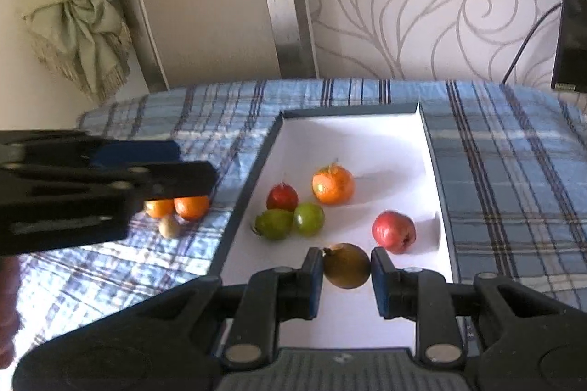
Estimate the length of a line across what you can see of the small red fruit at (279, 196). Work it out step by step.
True span ≈ 2.8 cm
Opposite edges: (268, 195), (298, 198)
Apparent span = √((298 − 268)² + (198 − 195)²) = 30 px
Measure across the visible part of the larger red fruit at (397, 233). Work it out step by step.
True span ≈ 3.6 cm
Opposite edges: (373, 220), (414, 242)
Apparent span = √((414 − 373)² + (242 − 220)²) = 47 px
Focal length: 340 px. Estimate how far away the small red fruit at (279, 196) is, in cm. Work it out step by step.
Distance from the camera = focal length × true span ÷ apparent span = 340 × 2.8 ÷ 30 = 31.7 cm
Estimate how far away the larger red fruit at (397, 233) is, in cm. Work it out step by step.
Distance from the camera = focal length × true span ÷ apparent span = 340 × 3.6 ÷ 47 = 26.0 cm
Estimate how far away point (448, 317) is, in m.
0.071
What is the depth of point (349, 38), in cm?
61.4
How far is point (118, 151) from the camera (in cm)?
16.8
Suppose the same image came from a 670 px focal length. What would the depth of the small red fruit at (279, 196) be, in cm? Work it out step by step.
Distance from the camera = focal length × true span ÷ apparent span = 670 × 2.8 ÷ 30 = 62.5 cm
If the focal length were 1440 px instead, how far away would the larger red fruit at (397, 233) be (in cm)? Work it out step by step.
Distance from the camera = focal length × true span ÷ apparent span = 1440 × 3.6 ÷ 47 = 110.3 cm
